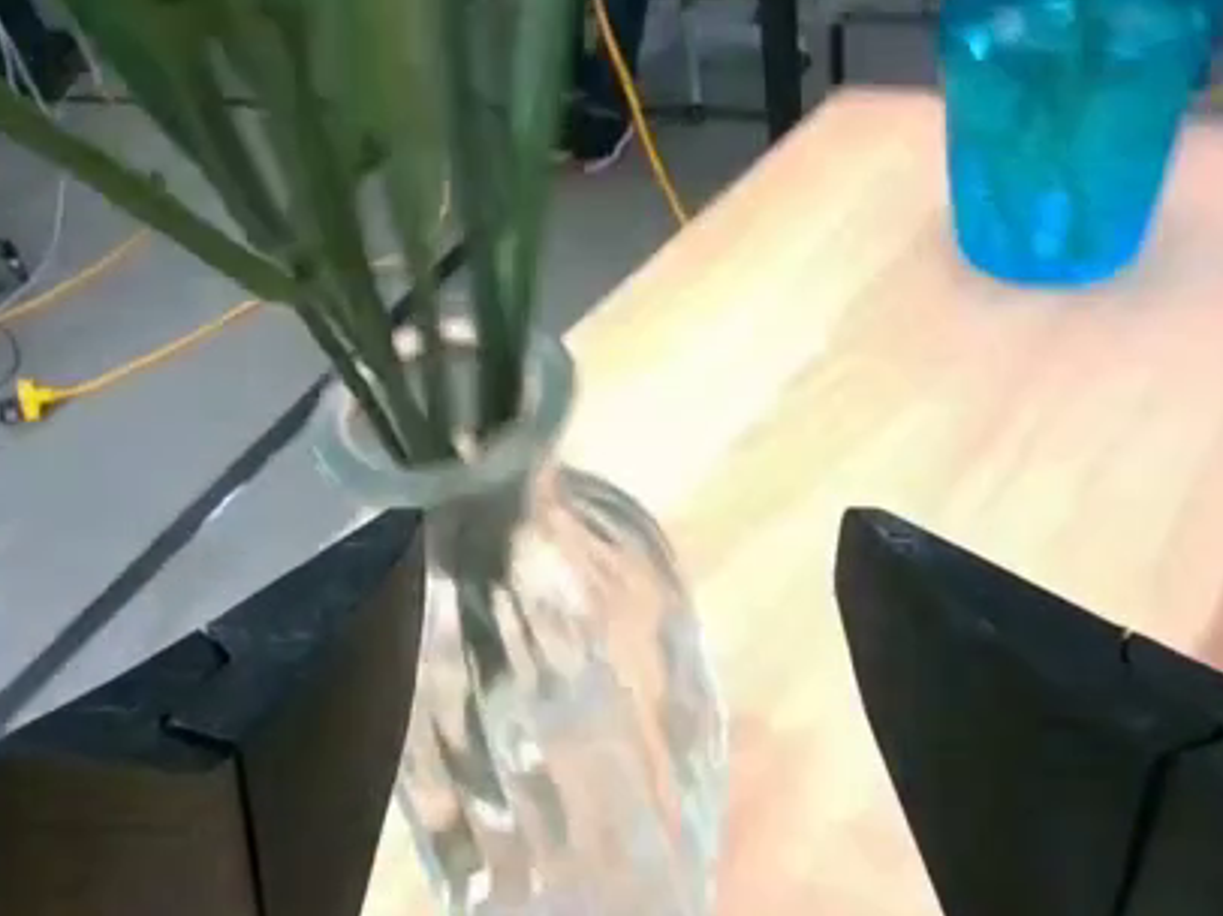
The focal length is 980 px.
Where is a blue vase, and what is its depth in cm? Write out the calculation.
Location: (1082, 28)
Edges: (942, 44), (1177, 130)
Size in pixels = sqrt((1177 - 942)**2 + (130 - 44)**2) = 250 px
Real size ~ 6.9 cm
Depth = focal length * real size / size in pixels = 980 * 6.9 / 250 = 27.0 cm
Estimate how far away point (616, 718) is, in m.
0.138
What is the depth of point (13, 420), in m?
2.440
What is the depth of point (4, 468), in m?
2.291
